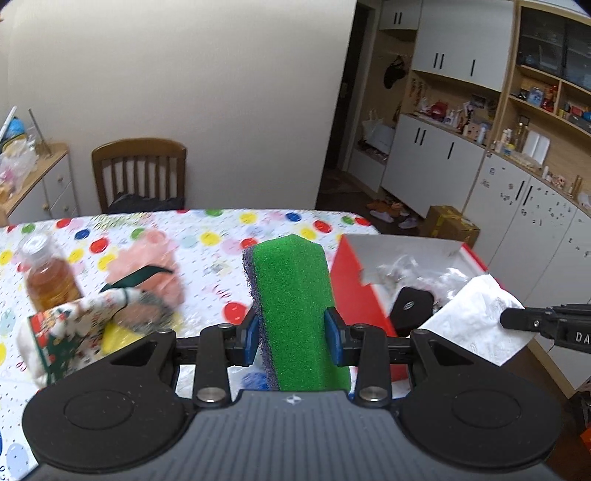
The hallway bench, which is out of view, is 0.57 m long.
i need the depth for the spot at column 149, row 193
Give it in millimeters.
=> 1137 mm
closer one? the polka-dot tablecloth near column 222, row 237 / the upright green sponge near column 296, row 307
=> The upright green sponge
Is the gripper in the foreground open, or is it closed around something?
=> Closed around an object
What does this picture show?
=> A black gripper holds a green sponge over a table with a colourful dotted cloth, with a red and white box, a bottle and crumpled cloths on it, and white cabinets and a wooden chair behind.
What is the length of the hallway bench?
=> 0.57 m
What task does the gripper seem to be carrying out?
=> It seems to be picking up a green sponge and moving it over the table.
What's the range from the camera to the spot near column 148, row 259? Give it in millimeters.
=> 327 mm
